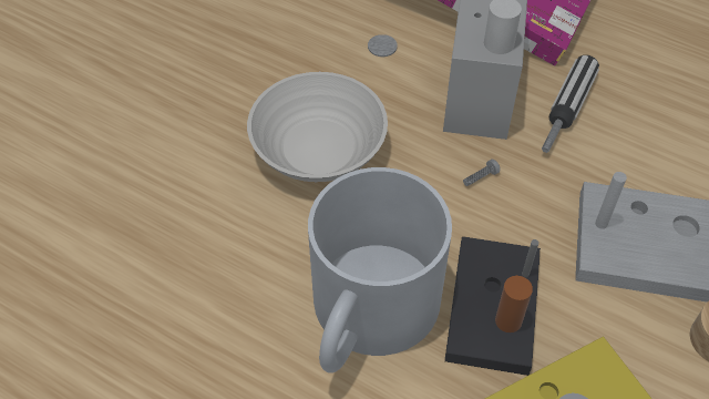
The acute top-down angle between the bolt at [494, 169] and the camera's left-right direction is 34 degrees.
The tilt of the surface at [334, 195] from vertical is 0 degrees.
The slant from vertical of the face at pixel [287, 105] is 38 degrees.
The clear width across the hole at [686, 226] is 18 mm.
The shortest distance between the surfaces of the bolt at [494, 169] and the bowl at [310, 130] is 65 mm.
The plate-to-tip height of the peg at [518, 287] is 42 mm.
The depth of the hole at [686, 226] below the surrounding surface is 6 mm.
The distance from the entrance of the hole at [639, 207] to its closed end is 10 mm.
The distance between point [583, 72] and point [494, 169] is 116 mm.
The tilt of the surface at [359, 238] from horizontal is 90 degrees.
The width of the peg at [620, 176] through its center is 8 mm.
